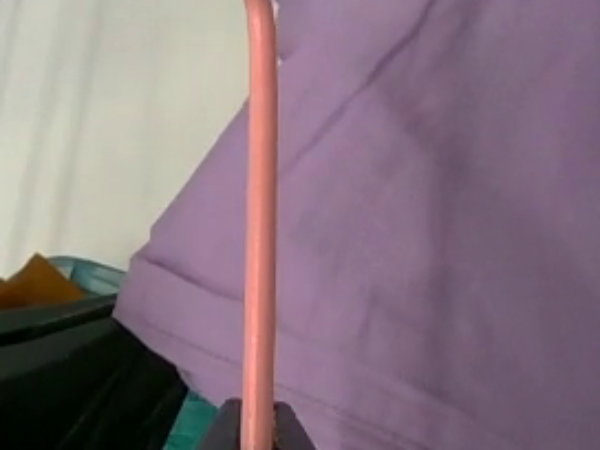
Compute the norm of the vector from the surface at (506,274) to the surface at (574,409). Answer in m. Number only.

0.039

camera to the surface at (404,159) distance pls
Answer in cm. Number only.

24.3

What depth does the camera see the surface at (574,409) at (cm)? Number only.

22.4

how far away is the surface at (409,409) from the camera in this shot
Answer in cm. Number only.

21.0

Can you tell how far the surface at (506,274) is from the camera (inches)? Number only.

9.2

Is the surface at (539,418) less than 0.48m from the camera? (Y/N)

Y

